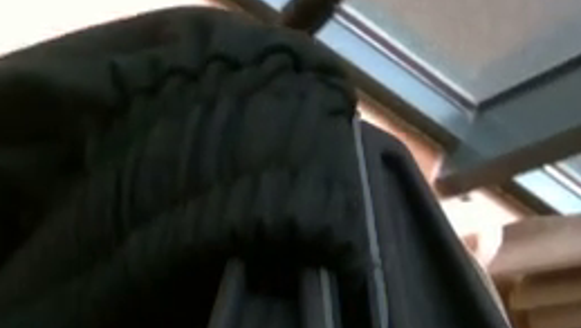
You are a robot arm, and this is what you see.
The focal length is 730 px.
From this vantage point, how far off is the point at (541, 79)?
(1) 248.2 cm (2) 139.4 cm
2
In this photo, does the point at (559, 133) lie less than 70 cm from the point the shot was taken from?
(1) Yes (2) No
2
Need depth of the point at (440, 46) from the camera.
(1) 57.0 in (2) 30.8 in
1
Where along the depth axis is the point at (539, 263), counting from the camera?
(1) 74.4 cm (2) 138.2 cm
2
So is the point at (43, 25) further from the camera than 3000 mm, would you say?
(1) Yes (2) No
2
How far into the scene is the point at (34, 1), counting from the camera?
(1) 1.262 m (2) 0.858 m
1
